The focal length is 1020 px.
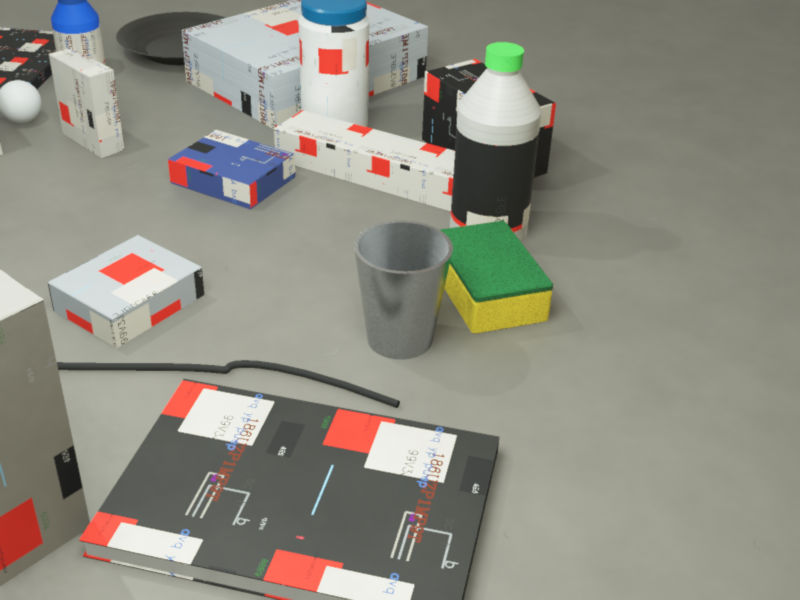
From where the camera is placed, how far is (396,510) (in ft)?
2.032

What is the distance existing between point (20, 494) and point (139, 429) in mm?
133

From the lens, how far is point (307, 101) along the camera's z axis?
102.8 cm

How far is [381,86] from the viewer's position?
1147 millimetres

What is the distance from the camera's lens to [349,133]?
987mm

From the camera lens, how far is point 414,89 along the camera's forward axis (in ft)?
3.812

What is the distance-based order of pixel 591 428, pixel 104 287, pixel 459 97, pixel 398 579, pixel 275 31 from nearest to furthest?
1. pixel 398 579
2. pixel 591 428
3. pixel 104 287
4. pixel 459 97
5. pixel 275 31

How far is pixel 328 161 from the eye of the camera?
98.0 cm

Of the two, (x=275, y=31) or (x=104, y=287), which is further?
(x=275, y=31)

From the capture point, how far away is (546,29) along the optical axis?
52.34 inches

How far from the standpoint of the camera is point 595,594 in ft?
1.938

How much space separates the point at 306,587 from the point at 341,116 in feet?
1.872

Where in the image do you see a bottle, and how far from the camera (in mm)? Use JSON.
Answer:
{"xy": [496, 145], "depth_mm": 832}

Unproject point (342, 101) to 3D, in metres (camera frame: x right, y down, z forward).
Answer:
(-0.057, -0.197, 1.017)

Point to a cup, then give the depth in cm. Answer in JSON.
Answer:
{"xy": [401, 294], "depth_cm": 71.8}

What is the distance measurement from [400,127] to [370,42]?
107 millimetres

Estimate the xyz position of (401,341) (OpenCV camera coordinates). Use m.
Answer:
(0.001, 0.030, 0.749)

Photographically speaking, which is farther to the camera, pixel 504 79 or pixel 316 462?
pixel 504 79

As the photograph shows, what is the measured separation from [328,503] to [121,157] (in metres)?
0.521
